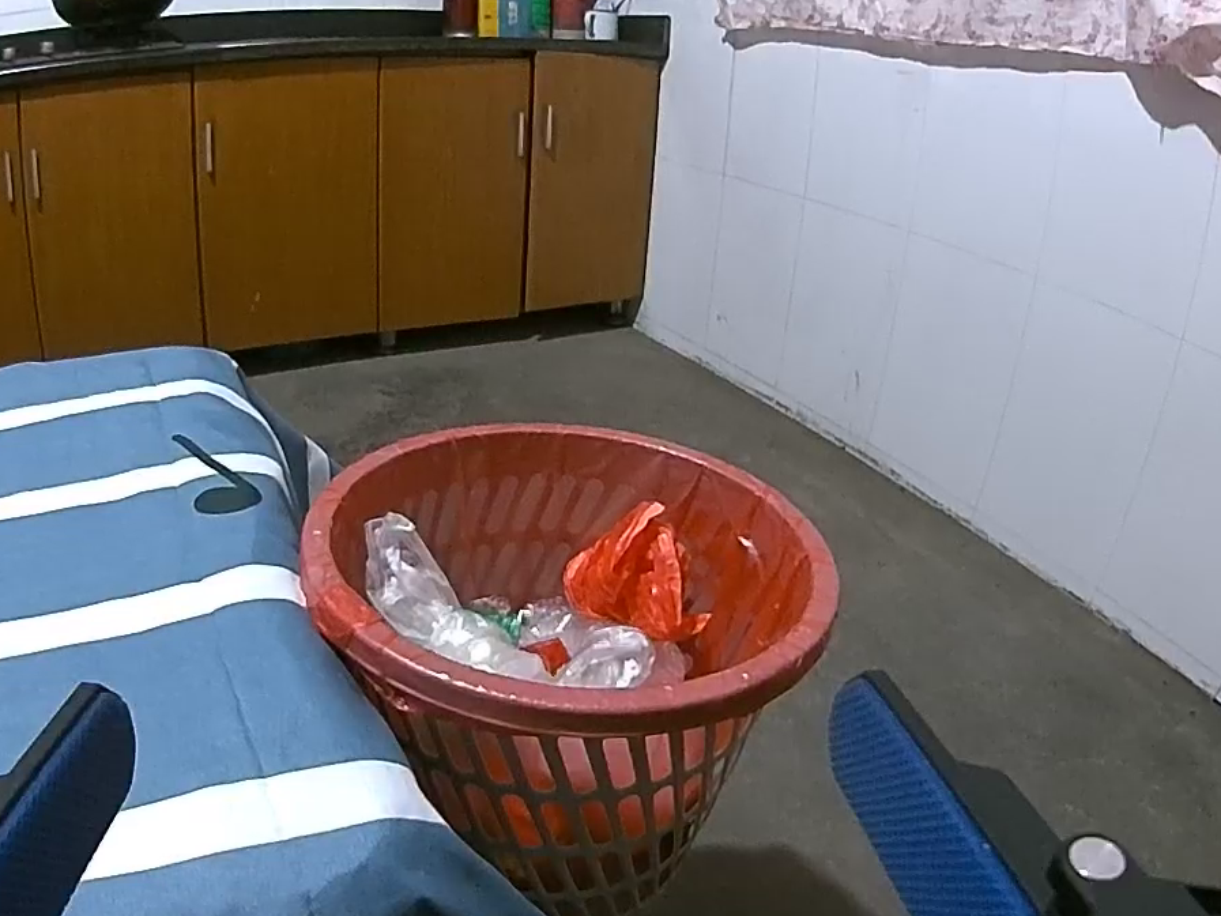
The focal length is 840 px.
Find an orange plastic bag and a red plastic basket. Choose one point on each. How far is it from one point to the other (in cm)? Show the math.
Orange plastic bag: at (625, 577), depth ~ 47.5 cm
Red plastic basket: at (588, 798), depth ~ 36.5 cm
Difference in the image plane ~ 9.4 cm
Depth difference = 47.5 - 36.5 = 11.0 cm
Straight-line distance = sqrt(difference in the image plane**2 + depth difference**2) = sqrt(9.4**2 + 11.0**2) = 14.5 cm
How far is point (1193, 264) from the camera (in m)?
0.890
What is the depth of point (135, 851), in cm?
23.9
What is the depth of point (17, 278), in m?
1.570
